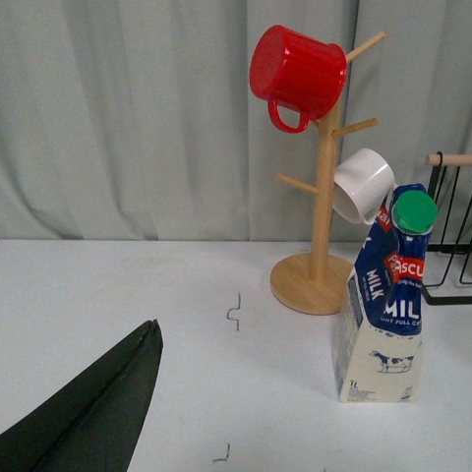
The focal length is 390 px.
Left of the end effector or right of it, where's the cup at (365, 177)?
right
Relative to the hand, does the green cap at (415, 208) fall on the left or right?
right
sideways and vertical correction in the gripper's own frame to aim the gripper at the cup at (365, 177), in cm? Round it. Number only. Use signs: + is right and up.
[9, -9]
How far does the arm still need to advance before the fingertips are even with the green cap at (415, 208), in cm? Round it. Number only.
18
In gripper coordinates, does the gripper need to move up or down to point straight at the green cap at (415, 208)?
down
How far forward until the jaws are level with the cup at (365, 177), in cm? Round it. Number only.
36
